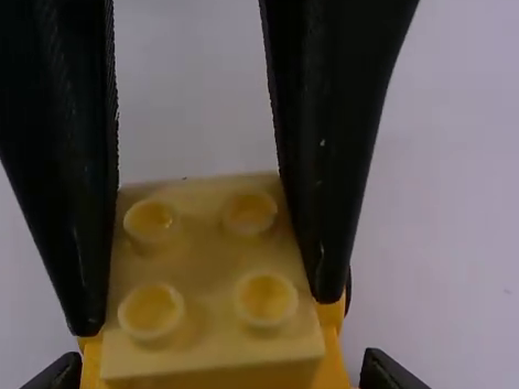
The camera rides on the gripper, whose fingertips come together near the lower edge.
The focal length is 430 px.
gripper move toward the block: left by 0.00 m, up by 0.03 m, back by 0.01 m
